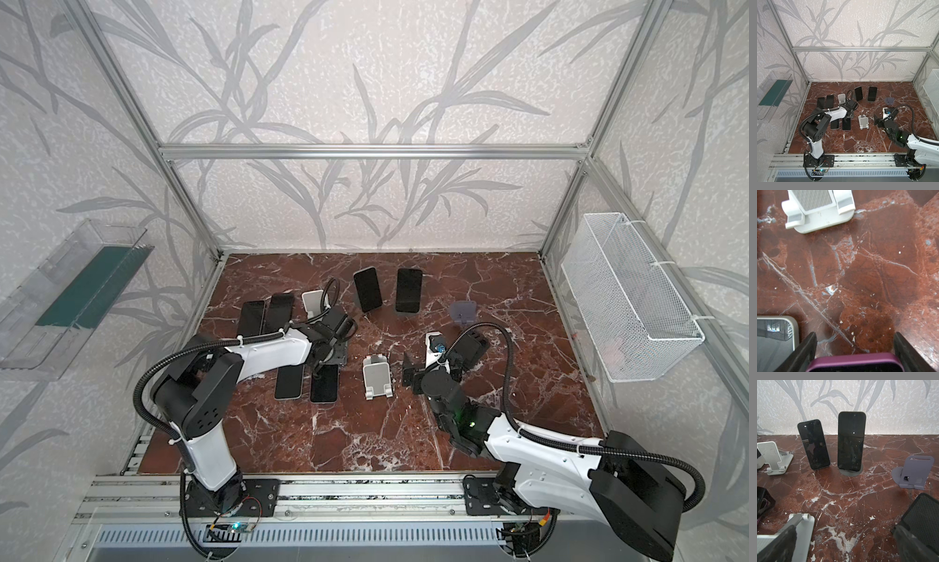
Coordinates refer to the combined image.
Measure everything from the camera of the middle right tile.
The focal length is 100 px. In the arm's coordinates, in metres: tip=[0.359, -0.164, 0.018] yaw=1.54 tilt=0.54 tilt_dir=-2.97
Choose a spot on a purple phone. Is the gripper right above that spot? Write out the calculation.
Purple phone: at (855, 362)
Going straight down, the gripper lands at: (855, 339)
Offset right in the picture ≈ 0.003 m
Offset up in the picture ≈ -0.002 m
Picture right, in the arm's axes = (cos(yaw), sin(yaw)) = (cos(1.54), sin(1.54)) = (0.031, 1.000)
Picture up, in the arm's axes = (-sin(yaw), cos(yaw)) = (-1.000, 0.031)
Move = offset right × picture right + offset up × picture up = 0.003 × (0.031, 1.000) + (-0.002) × (-1.000, 0.031) = (0.002, 0.003) m
Goal = tip + move = (0.359, -0.164) + (0.002, 0.003) = (0.361, -0.161) m
Distance to move = √(0.002² + 0.003²) = 0.004 m
Lined up (within 0.02 m)? 0.004 < 0.02, so yes
